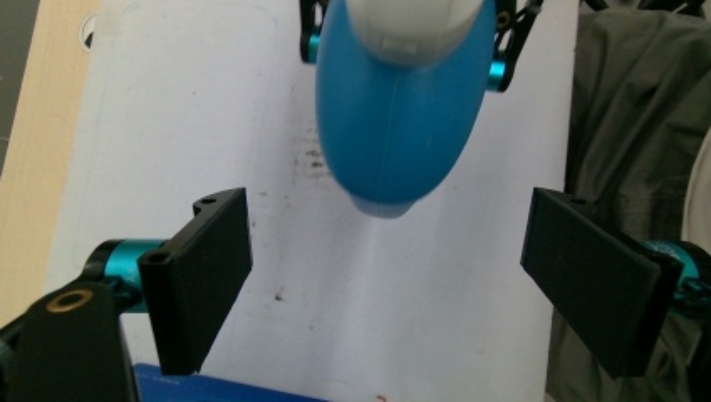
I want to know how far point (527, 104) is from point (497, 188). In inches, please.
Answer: 3.5
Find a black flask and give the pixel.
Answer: not in the image
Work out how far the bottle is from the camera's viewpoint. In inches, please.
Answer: 3.8
